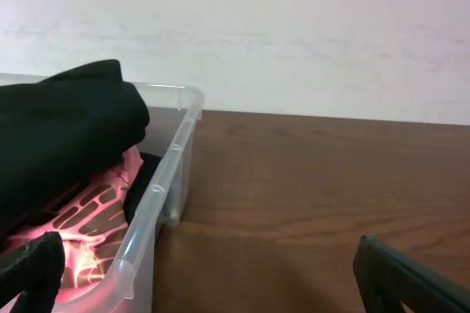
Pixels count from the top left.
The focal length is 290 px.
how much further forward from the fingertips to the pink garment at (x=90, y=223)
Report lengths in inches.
4 in.
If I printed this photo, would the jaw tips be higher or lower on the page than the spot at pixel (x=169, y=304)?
Higher.
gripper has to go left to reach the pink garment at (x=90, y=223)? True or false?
True.
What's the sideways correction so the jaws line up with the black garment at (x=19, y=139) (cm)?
13 cm left.
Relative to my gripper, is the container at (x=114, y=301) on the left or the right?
Left.
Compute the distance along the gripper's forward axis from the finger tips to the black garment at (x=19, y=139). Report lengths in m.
0.12 m.
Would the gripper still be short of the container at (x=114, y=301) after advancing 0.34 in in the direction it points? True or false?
True.
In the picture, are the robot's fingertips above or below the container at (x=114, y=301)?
Above.
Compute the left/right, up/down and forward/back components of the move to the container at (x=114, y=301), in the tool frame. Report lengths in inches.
2 in left; 2 in down; 1 in forward.
